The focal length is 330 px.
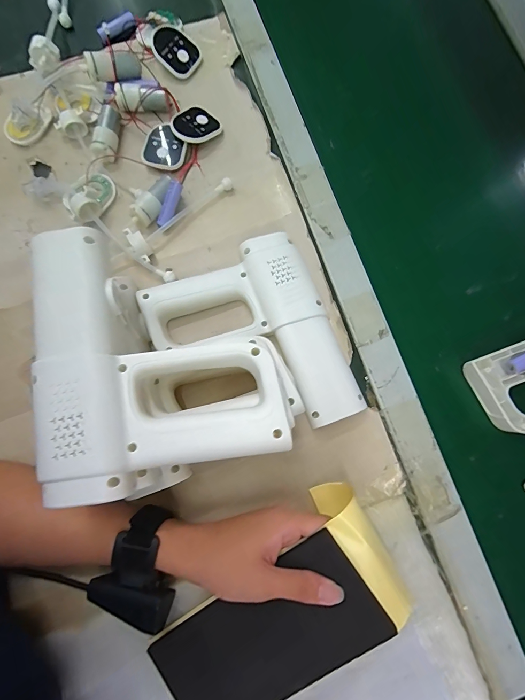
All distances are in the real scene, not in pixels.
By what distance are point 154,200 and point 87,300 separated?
16.5 cm

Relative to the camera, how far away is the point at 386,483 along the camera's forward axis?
1.086 ft

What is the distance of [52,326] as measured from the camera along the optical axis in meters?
0.252

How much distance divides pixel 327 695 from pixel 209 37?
2.404 ft

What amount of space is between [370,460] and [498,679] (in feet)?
0.683

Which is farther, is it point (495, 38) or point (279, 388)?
point (495, 38)

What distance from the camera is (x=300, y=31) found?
0.473 m

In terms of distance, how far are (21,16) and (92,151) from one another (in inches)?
13.86

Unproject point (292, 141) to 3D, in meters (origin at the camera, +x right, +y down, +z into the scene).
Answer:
(0.036, -0.249, 0.399)

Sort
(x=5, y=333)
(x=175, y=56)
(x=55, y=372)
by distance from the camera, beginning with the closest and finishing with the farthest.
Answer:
(x=55, y=372)
(x=5, y=333)
(x=175, y=56)

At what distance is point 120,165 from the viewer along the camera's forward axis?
0.396m

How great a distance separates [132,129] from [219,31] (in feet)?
0.562

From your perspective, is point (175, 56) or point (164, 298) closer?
point (164, 298)

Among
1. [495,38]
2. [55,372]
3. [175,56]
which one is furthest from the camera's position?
[495,38]

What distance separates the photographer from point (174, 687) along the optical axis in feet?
0.962

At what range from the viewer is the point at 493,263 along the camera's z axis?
38.0 centimetres

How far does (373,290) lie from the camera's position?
37.1 cm

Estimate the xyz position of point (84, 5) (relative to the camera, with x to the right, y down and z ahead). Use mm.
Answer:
(-241, -467, 453)

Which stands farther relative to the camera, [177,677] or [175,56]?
[175,56]

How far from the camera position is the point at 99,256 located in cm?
26.9

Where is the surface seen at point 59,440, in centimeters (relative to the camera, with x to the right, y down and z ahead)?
(-13.5, 6.0, 22.3)

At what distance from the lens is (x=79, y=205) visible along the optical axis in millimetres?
358

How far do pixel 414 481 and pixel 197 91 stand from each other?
0.514m
